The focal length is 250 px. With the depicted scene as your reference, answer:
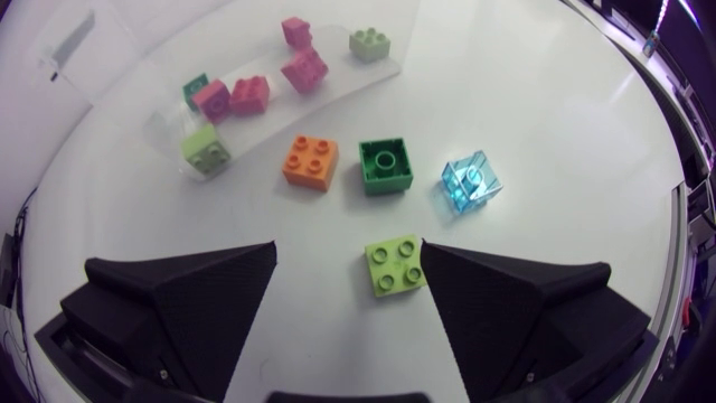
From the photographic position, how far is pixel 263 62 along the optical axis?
139 mm

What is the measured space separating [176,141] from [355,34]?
0.484 ft

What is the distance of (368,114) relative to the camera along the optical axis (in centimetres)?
21.3

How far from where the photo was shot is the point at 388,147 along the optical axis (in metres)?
0.176

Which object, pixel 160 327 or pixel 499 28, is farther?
pixel 499 28

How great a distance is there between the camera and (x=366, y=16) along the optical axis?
150 mm

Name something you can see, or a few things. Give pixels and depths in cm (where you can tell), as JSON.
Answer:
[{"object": "dark green brick", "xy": [386, 167], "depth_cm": 17.7}, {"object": "lime brick", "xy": [394, 265], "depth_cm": 13.4}, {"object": "see-through blue brick", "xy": [470, 181]}, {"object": "orange brick", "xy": [311, 162], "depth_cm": 17.0}]

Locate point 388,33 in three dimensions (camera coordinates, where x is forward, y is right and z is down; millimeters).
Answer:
(178, 33, -121)

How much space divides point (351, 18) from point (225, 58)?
0.087m

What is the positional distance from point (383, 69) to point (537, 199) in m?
0.179

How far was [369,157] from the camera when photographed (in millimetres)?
179

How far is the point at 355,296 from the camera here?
149 mm

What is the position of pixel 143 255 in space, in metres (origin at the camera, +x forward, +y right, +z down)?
(0.166, -0.182, 0.066)

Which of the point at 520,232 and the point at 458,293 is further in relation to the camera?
the point at 520,232

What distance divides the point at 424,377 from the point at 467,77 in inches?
10.66

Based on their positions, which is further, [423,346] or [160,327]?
[423,346]

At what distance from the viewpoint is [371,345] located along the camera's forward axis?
5.27 inches

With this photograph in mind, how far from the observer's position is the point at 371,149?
17.7 centimetres
